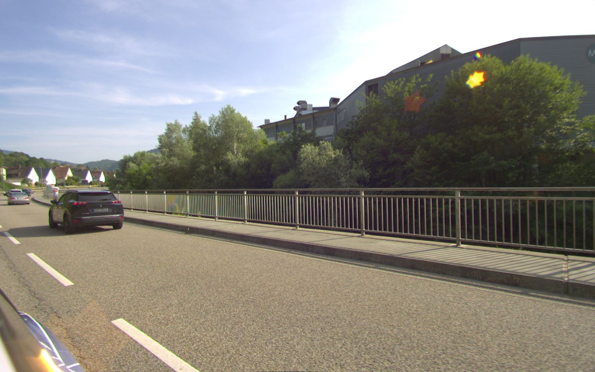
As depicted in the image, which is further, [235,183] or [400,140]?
[235,183]

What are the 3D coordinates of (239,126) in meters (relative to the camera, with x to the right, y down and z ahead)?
(-7.47, -8.04, 43.44)

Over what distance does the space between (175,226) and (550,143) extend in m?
29.4

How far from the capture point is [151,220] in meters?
13.7

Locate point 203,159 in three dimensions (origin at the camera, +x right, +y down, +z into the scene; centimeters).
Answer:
(-1197, -330, 4123)

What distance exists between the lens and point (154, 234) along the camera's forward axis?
34.6 ft

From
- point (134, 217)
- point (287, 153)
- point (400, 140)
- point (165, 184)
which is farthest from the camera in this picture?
point (165, 184)

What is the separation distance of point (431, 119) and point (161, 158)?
38.2 m

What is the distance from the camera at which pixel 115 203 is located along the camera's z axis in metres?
10.1

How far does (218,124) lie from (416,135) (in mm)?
25855

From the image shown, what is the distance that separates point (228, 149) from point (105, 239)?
115ft

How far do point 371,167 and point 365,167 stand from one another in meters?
2.24

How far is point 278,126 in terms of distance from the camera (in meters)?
69.4

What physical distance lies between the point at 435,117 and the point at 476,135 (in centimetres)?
497

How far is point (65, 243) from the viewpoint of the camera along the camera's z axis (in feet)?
29.4

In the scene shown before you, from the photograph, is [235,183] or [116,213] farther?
[235,183]

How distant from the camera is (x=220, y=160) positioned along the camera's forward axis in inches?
1886

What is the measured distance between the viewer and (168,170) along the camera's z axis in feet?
163

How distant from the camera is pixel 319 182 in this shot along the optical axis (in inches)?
1120

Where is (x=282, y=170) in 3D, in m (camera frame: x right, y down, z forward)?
(-1.29, -1.78, 37.90)

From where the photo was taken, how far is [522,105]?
80.3 feet

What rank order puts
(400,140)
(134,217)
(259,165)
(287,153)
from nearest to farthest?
(134,217) → (400,140) → (259,165) → (287,153)

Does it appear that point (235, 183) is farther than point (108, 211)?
Yes
